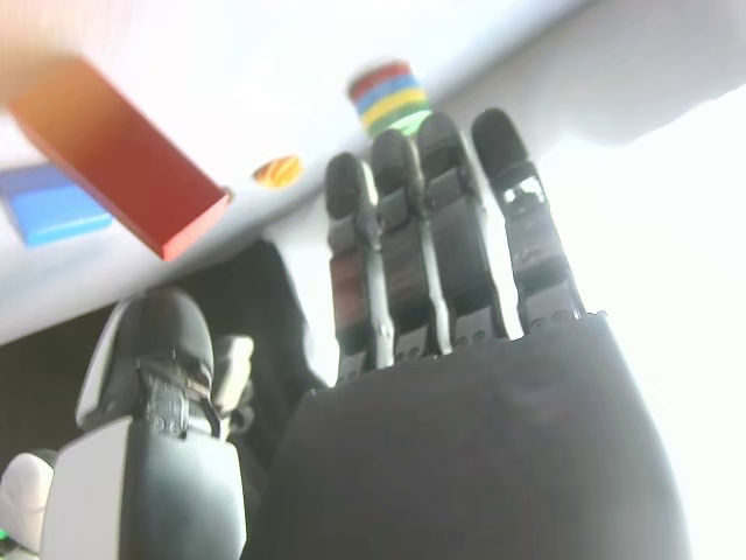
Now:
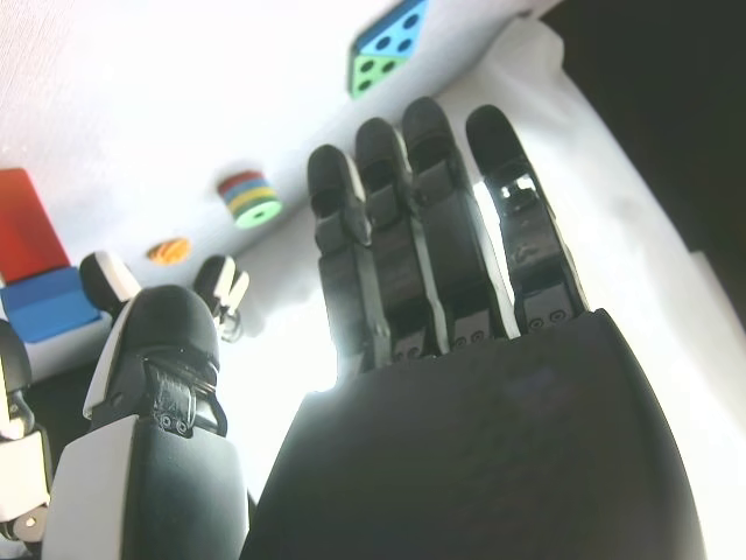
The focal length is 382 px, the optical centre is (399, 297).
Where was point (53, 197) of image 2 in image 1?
[140, 106]
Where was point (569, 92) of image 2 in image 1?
out of view
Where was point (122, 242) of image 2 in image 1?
[229, 162]
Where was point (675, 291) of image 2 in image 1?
out of view
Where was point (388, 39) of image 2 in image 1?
out of view
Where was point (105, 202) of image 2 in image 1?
[210, 111]
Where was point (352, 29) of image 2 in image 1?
out of view
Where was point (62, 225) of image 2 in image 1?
hidden
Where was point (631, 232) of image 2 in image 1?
out of view
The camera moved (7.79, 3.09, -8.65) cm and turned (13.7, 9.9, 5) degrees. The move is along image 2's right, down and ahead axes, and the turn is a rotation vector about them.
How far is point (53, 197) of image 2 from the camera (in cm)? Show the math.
Match in image 1: (140, 106)
Lens distortion: small
With the camera's turn undone = (140, 106) rotated by (-13.7, -9.9, -5) degrees = (45, 218)
Disparity in y = 218 - 197 = 21 px
Pixels from centre = 218 - 297 = -79 px
Depth = (focal length · move down - pixels from centre · move ahead) / disparity = (382 · 3.09 - (-79) · (-8.65)) / 21 = (1180.38 - 683.35) / 21 = 497.03 / 21 = 23.7 cm
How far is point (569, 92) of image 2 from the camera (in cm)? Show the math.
Match in image 1: out of view, so can't triangulate
Depth ≈ 35.1 cm
